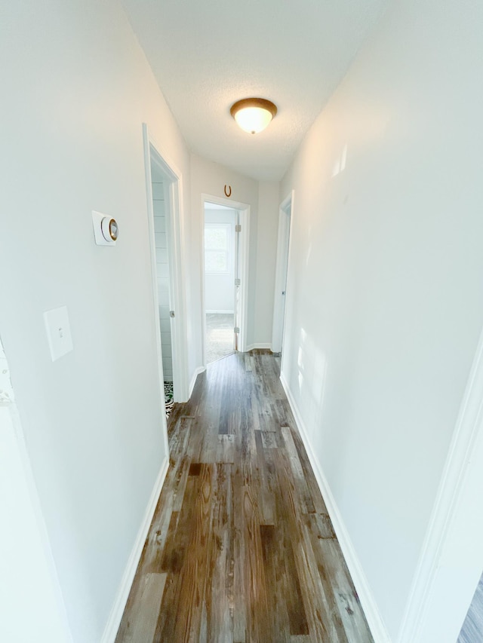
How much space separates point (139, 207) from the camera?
4.09ft

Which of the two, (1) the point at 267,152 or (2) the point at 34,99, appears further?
(1) the point at 267,152

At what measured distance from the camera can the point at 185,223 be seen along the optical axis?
2260 millimetres

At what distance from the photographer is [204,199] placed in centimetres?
265

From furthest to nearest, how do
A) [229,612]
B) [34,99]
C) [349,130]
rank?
[349,130] > [229,612] > [34,99]

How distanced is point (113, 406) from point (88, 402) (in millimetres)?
191

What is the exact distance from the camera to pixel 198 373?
306cm

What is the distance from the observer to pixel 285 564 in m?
1.22

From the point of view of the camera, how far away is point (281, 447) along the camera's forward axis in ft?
6.48

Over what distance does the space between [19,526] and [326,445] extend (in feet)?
4.72

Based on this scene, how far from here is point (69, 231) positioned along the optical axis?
0.74 m

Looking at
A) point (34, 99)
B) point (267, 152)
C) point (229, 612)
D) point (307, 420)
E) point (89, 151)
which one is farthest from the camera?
point (267, 152)

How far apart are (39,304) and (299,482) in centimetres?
173

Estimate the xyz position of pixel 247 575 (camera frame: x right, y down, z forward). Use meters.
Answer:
(0.03, 1.14, 1.17)

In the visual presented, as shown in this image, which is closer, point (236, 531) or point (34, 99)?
point (34, 99)

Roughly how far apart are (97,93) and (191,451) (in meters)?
2.00

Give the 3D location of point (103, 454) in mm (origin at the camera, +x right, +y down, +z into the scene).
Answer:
(-497, 477, 937)

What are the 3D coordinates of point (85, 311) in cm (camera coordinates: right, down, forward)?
(-49, -3, 82)

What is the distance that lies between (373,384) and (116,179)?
1298 millimetres

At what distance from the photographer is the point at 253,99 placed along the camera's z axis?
155 cm

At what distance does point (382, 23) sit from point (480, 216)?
99 centimetres

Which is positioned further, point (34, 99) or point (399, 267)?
point (399, 267)

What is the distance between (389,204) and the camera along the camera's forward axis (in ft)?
3.17
